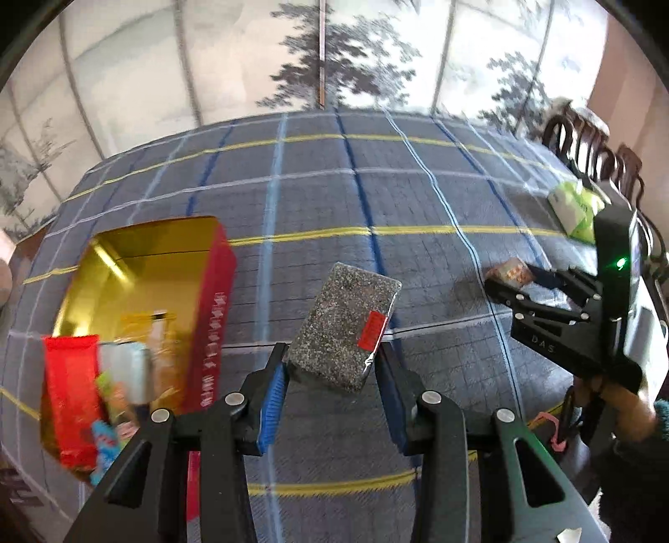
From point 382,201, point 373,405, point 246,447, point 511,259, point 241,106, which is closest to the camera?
point 246,447

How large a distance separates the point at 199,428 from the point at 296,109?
3.333 ft

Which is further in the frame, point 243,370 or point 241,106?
point 241,106

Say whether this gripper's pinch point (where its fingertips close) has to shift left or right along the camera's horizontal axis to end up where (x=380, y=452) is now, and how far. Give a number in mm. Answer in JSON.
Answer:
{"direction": "right", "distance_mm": 32}

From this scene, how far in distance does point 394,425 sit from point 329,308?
57 mm

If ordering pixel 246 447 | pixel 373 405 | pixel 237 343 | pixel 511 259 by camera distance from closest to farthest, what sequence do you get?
pixel 246 447, pixel 373 405, pixel 237 343, pixel 511 259

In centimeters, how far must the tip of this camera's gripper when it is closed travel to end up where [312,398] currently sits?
6.1

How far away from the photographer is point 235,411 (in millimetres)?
68

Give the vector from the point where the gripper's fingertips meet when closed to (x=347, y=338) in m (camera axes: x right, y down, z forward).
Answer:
(0.006, -0.012, -0.026)

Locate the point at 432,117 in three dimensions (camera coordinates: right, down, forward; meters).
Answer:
(0.219, -0.369, 0.453)

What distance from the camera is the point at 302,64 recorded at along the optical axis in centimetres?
63.8

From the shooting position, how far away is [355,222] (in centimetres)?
25.9

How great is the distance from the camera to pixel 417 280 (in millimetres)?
223

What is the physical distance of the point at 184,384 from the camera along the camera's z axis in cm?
12.3

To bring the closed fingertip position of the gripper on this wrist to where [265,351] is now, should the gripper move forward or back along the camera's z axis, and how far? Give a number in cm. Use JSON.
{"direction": "forward", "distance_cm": 5.5}

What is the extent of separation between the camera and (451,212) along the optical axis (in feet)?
0.904

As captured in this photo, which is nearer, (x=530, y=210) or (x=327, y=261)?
(x=327, y=261)

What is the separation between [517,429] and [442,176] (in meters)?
0.344

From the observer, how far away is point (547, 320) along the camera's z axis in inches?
5.39

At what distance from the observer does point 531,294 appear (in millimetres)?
216

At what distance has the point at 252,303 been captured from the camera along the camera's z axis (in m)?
0.207

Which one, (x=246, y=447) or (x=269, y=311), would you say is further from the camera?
(x=269, y=311)

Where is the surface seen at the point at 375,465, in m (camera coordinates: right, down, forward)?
(0.029, 0.123, 0.142)

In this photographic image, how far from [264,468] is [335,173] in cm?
31.9

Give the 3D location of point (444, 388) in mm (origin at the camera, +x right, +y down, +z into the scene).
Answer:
(84, 79, 171)

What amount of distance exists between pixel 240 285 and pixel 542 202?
0.469 meters

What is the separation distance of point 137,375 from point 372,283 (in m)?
0.169
